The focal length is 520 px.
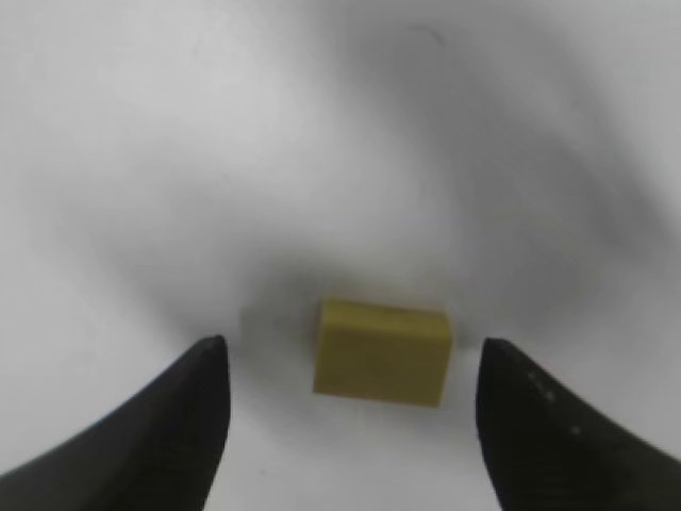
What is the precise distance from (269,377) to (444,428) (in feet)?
0.168

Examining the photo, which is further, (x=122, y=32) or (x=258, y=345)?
(x=258, y=345)

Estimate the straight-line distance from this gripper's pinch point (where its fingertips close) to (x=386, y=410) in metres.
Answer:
0.033

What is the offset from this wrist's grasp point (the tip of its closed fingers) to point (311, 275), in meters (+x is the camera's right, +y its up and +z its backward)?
(-0.010, 0.022, -0.012)

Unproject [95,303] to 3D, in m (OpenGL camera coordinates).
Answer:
(-0.063, -0.017, -0.136)

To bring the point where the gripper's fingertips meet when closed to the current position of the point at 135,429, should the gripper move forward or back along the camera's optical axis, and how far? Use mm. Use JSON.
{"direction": "back", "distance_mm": 40}

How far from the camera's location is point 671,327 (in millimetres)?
136

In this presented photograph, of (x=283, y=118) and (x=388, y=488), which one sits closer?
(x=283, y=118)

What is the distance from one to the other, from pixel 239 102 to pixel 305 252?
0.128ft

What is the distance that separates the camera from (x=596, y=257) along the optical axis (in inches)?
5.08

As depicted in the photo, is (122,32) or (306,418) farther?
(306,418)

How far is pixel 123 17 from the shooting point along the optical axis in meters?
0.112

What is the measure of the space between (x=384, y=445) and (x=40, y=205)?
0.111 meters

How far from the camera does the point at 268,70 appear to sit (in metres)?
0.115

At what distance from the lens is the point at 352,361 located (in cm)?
13.0

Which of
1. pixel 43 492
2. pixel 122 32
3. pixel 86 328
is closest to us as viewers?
pixel 43 492

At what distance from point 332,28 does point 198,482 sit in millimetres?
95

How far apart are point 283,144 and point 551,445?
0.265 feet

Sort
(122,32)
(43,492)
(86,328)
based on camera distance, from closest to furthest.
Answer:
(43,492), (122,32), (86,328)

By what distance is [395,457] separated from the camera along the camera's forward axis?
152 mm

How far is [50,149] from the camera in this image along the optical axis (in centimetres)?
12.2

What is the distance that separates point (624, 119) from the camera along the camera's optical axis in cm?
11.7

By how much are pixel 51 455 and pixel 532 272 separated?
4.23 inches

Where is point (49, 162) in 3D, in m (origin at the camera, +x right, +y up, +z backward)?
(-0.068, 0.017, -0.123)

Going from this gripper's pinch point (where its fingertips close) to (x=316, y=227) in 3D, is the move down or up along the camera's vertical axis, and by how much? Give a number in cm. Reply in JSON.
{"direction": "up", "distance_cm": 3.4}

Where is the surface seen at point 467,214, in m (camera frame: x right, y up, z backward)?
(0.031, 0.005, -0.126)

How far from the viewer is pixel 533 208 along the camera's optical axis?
125 mm
